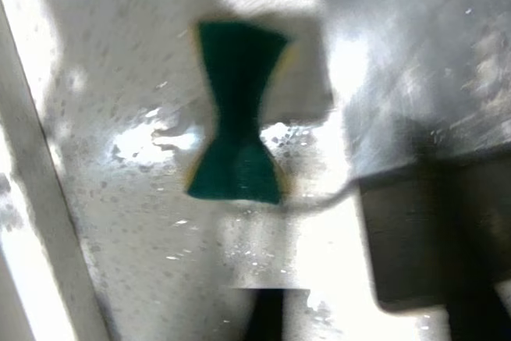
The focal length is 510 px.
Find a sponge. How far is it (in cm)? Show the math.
Location: (240, 47)
Opposite edges: (234, 199), (245, 23)
Apparent span = sqrt((245 - 234)^2 + (199 - 23)^2) = 176 px
Physical span: about 9.4 cm
Depth = focal length * physical span / apparent span = 510 * 9.4 / 176 = 27.2 cm
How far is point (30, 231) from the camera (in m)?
0.243
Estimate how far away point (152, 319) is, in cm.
29.4
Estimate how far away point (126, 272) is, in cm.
28.8
